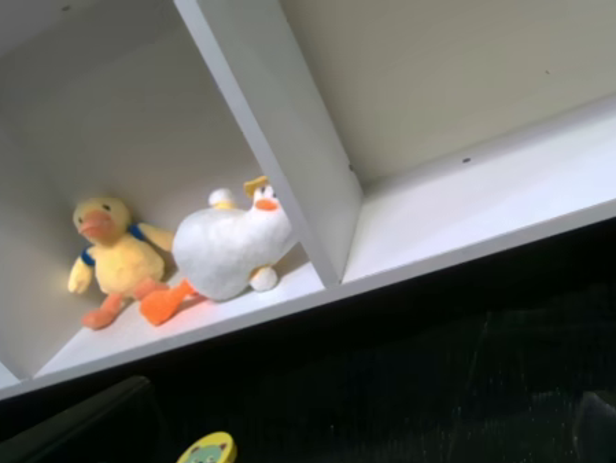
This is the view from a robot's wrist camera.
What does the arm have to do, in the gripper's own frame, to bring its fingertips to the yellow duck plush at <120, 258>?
Move the gripper 0.263 m left, 0.149 m down and 0.320 m forward.
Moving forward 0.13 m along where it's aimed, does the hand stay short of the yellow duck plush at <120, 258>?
yep
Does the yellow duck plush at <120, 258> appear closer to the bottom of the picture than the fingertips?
Nope.
